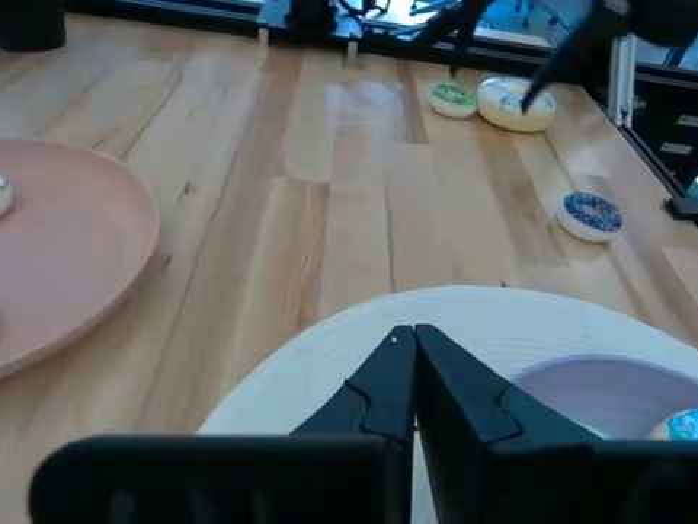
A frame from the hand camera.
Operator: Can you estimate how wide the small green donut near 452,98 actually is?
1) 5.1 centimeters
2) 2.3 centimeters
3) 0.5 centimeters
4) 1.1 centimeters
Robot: 1) 5.1 centimeters
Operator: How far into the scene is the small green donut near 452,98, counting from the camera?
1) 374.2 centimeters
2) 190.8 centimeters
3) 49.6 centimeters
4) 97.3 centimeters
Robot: 3) 49.6 centimeters
